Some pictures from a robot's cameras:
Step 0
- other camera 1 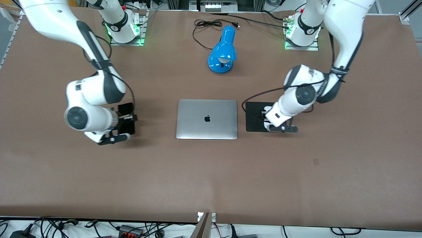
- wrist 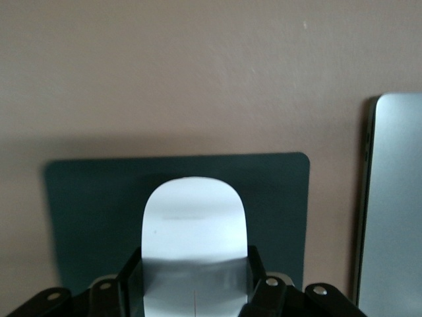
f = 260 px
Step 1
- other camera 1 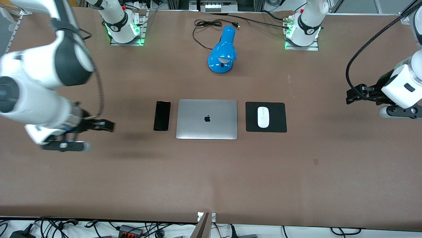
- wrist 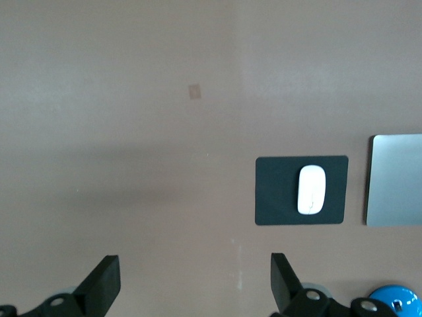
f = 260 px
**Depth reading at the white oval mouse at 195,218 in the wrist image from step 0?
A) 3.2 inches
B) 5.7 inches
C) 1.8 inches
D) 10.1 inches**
B

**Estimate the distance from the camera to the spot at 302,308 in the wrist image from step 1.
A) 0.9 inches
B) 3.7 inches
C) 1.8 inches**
B

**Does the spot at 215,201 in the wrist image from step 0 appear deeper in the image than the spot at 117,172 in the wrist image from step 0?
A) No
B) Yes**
A

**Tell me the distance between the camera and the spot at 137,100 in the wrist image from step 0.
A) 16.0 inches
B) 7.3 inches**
B

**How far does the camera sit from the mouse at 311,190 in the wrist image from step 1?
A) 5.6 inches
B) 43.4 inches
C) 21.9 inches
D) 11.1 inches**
C

